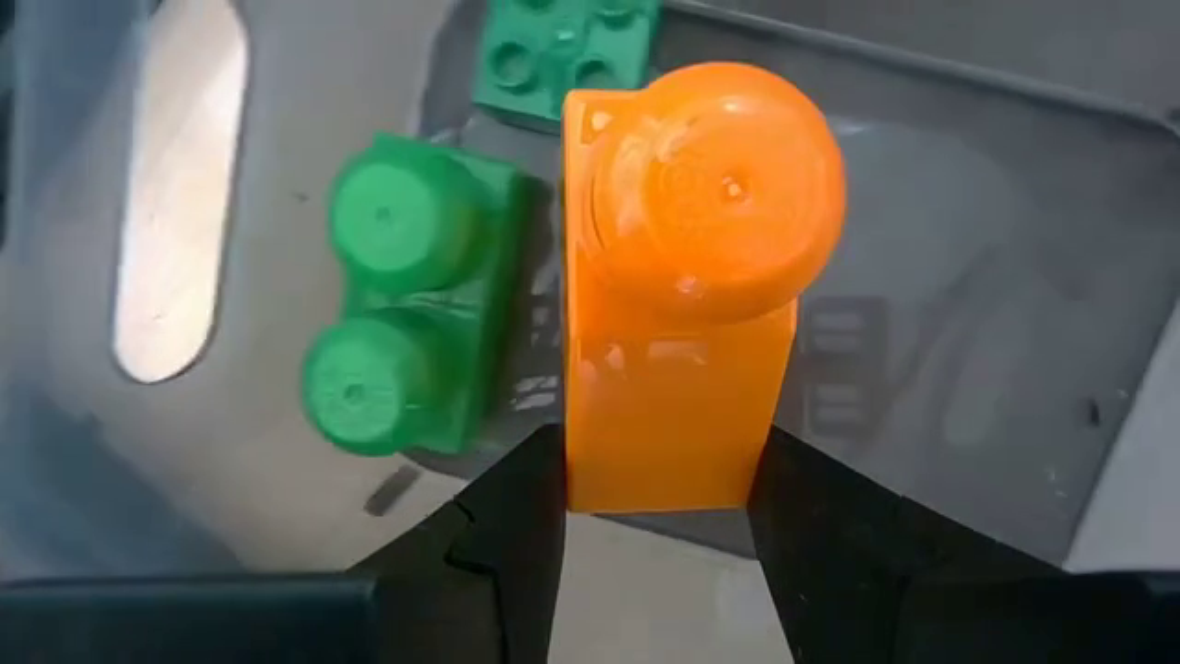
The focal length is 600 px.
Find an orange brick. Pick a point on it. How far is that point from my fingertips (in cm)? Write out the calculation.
Where the fingertips would meet: at (650, 442), depth: about 11.0 cm
Orange brick: at (686, 277), depth: about 6.3 cm
Forward = object depth - fingertip depth = 6.3 - 11.0 = -4.7 cm
Right of the fingertips: about 0.0 cm
Down from the fingertips: about -2.5 cm
Straight-line distance = sqrt(forward^2 + right^2 + down^2) = sqrt((-4.7)^2 + 0.0^2 + (-2.5)^2) = 5.3 cm
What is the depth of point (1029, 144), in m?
0.13
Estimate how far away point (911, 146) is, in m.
0.13
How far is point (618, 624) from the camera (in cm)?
15.4
